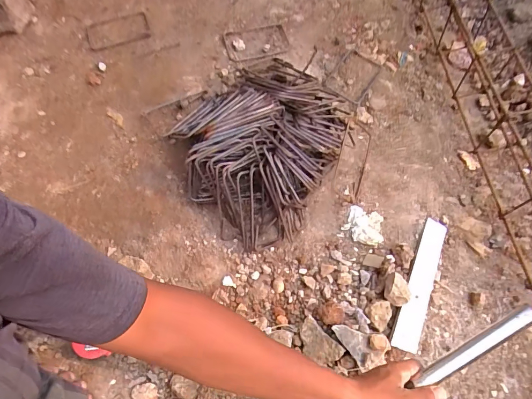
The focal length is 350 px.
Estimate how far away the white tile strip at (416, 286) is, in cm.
65.0
